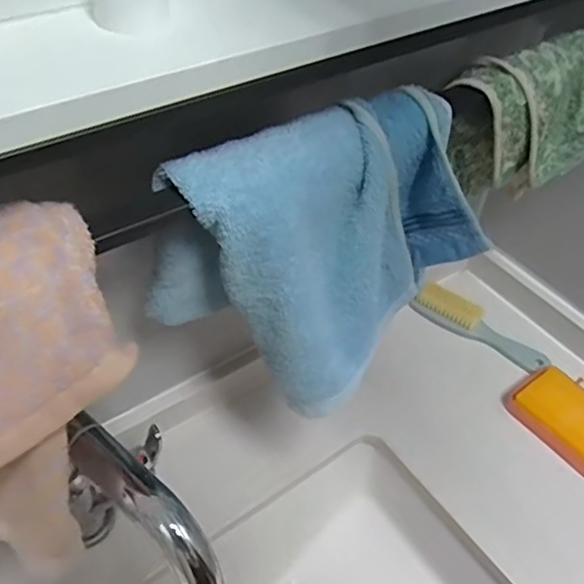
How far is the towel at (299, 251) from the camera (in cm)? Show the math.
Edge pixels: (152, 312), (470, 206)
Physical span across the view ~ 21.2 cm
Apparent span = sqrt((470 - 152)**2 + (312 - 206)**2) = 335 px
Focal length ~ 600 px
Distance from the camera = focal length * physical span / apparent span = 600 * 21.2 / 335 = 38.0 cm
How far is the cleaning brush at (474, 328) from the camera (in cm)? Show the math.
Edge pixels: (418, 293), (550, 364)
Physical span across the view ~ 16.9 cm
Apparent span = sqrt((550 - 418)**2 + (364 - 293)**2) = 150 px
Distance from the camera = focal length * physical span / apparent span = 600 * 16.9 / 150 = 67.6 cm
